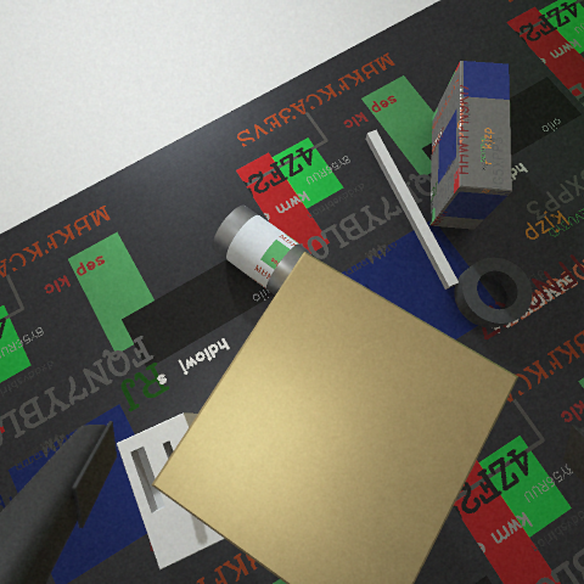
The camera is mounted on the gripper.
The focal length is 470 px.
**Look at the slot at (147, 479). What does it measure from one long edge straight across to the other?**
Around 10 mm.

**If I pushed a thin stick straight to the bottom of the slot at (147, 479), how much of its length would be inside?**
Around 16 mm.

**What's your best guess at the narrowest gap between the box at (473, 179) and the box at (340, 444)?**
Around 153 mm.

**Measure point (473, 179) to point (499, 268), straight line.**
Around 82 mm.

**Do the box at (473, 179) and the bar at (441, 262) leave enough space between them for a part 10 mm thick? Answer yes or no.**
No.

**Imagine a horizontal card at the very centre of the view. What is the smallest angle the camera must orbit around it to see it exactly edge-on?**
Around 75 degrees.

